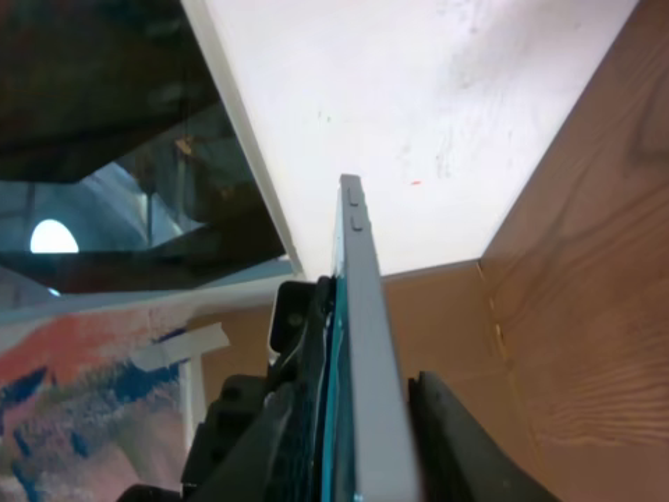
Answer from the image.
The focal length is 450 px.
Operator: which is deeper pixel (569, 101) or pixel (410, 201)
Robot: Pixel (410, 201)
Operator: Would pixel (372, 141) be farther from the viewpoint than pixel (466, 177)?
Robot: No
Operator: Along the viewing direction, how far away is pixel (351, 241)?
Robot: 12.3 centimeters
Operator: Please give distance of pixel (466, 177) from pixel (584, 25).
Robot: 23.6 centimeters
